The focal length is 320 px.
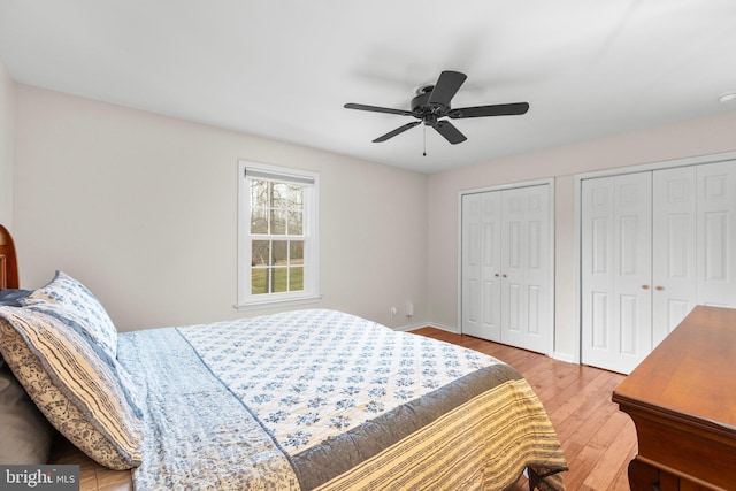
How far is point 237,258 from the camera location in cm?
326

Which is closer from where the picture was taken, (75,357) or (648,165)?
(75,357)

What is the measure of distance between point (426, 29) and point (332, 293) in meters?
2.95

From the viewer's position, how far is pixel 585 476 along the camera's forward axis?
183 centimetres

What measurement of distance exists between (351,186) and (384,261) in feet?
3.73

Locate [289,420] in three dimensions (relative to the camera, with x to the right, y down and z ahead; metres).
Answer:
(-0.28, 0.62, 1.15)

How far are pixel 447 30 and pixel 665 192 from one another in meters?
2.82

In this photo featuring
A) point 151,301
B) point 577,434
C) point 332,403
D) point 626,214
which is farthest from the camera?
point 626,214

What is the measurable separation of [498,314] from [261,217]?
10.6 ft

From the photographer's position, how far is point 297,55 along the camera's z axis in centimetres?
197

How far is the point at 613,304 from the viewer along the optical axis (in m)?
3.38

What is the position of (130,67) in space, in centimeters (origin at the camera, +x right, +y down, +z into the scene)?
(-154, -115, 210)

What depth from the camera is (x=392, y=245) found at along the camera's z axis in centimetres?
464

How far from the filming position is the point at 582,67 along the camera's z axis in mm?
2074

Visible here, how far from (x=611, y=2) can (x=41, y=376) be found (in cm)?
258

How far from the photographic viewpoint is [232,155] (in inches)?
127

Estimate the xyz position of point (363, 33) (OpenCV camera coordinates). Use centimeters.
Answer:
(-2, -115, 176)

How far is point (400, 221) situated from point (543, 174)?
6.24 ft

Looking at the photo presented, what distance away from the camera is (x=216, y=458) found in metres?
0.93

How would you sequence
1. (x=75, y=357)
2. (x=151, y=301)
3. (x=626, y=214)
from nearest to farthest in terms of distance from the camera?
(x=75, y=357) < (x=151, y=301) < (x=626, y=214)

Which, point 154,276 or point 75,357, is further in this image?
point 154,276

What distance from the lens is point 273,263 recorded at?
3.62 meters
